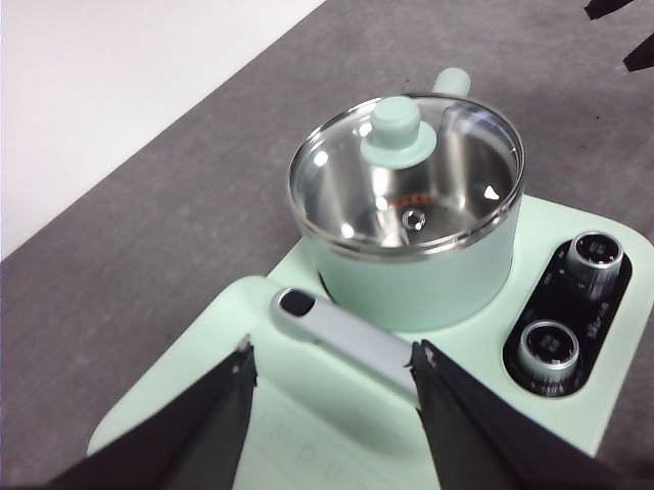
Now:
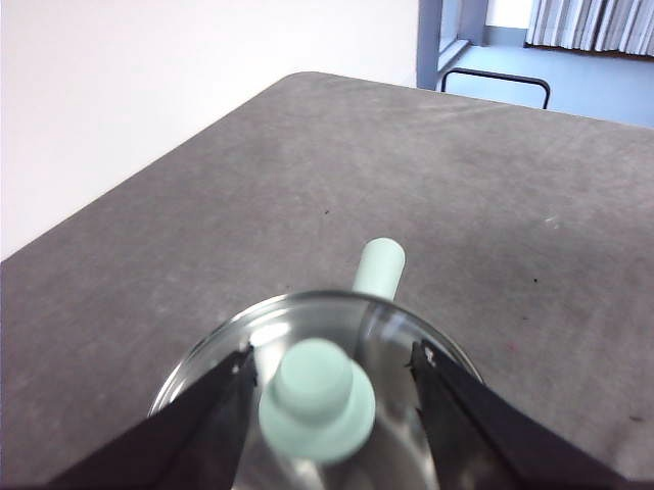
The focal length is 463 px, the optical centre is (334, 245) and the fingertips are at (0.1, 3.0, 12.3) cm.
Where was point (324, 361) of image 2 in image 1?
[403, 105]
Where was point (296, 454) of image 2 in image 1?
[383, 164]
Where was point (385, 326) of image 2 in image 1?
[464, 122]
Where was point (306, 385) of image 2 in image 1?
[391, 115]
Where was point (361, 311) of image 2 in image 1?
[442, 109]
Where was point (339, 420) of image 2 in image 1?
[412, 144]
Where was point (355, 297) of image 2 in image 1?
[434, 97]
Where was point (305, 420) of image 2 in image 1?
[389, 145]
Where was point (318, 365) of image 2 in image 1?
[399, 104]
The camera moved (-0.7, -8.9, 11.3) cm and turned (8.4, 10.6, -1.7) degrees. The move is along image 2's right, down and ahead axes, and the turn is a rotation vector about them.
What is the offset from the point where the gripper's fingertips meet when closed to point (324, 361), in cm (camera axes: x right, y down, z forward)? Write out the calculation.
In image 1: (403, 105)
Lens distortion: small
Corrected for the turn = (403, 105) rotated by (-8.4, -10.6, 1.7) degrees = (319, 178)
Disparity in y = 178 − 361 = -183 px
Pixels from centre = 178 − 245 = -67 px
Depth = (focal length × move down − pixels from centre × move ahead) / disparity = (463 × (-8.9) − (-67) × 11.3) / (-183) = (-4120.7 − (-757.1)) / (-183) = -3363.6 / (-183) = 18.4 cm
Right of the camera = (x − centre x) × depth / focal length = (324 − 334) × 18.4 / 463 = -0.4 cm
Down from the camera = (y − centre y) × depth / focal length = (361 − 245) × 18.4 / 463 = 4.6 cm
From the fingertips = (right, down, depth) − fingertips = (-0.4, 4.6, 18.4) − (0.1, 3.0, 12.3) = (-0.5, 1.6, 6.1) cm
Between the fingers? no
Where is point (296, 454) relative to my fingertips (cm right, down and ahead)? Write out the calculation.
In image 1: (383, 164)
Lens distortion: small
Corrected for the turn = (383, 164) rotated by (-8.4, -10.6, 1.7) degrees = (298, 233)
Disparity in y = 233 − 454 = -221 px
Pixels from centre = 233 − 245 = -12 px
Depth = (focal length × move down − pixels from centre × move ahead) / disparity = (463 × (-8.9) − (-12) × 11.3) / (-221) = (-4120.7 − (-135.6)) / (-221) = -3985.1 / (-221) = 18.0 cm
Right of the camera = (x − centre x) × depth / focal length = (296 − 334) × 18.0 / 463 = -1.5 cm
Down from the camera = (y − centre y) × depth / focal length = (454 − 245) × 18.0 / 463 = 8.1 cm
From the fingertips = (right, down, depth) − fingertips = (-1.5, 8.1, 18.0) − (0.1, 3.0, 12.3) = (-1.6, 5.1, 5.7) cm
Between the fingers? no
